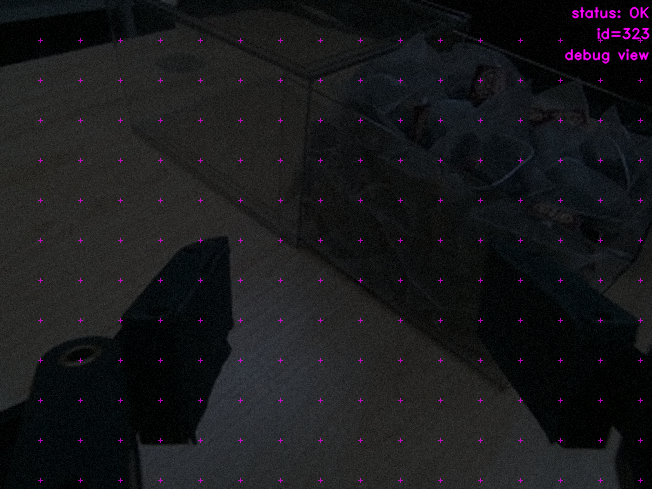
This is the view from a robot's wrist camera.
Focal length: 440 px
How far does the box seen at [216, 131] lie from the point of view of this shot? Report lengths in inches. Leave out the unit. 10.6
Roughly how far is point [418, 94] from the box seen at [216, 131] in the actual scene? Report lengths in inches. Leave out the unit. 4.9
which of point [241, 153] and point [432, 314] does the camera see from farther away point [241, 153]
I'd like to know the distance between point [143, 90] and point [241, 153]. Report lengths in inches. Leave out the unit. 4.1
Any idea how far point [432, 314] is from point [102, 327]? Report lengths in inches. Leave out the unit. 6.6
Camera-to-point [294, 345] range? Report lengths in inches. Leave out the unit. 8.9
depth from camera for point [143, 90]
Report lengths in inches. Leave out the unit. 12.0
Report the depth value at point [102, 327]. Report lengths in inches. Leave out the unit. 8.6
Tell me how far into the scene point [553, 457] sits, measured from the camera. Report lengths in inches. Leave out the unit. 7.9
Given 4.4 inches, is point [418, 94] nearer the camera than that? nope
